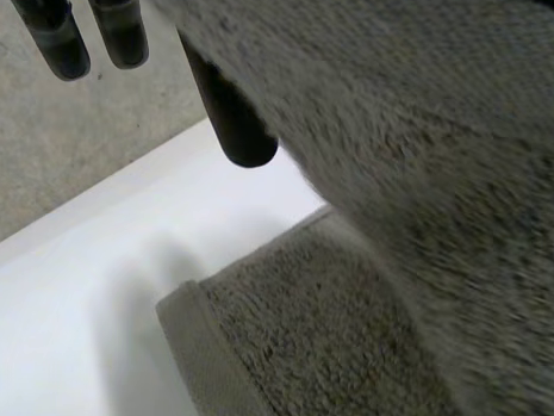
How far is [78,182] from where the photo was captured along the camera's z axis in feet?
1.717

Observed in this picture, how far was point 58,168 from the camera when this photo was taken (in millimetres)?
512

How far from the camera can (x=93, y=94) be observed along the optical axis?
513mm

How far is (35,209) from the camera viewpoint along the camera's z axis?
20.03 inches

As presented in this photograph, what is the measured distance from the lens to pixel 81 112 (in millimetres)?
511

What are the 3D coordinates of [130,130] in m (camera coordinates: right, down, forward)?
(-0.171, -0.090, 0.539)

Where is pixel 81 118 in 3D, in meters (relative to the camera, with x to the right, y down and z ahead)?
(-0.217, -0.100, 0.512)

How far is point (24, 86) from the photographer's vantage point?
18.92 inches

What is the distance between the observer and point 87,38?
1.637 ft

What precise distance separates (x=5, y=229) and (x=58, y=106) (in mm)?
146

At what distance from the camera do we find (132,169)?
513 mm

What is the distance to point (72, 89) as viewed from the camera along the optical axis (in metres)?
0.502

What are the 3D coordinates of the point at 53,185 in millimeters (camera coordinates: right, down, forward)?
(-249, -25, 512)
